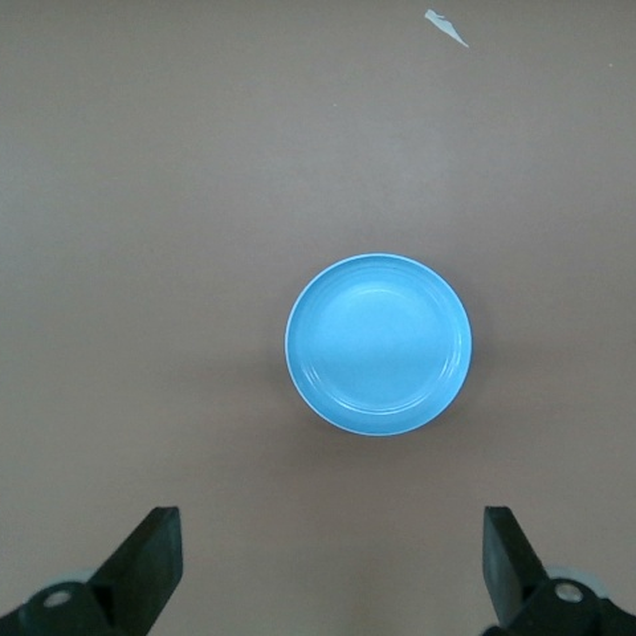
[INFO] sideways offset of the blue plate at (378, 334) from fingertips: right: 2 centimetres
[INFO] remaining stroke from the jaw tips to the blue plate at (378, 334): 40 centimetres
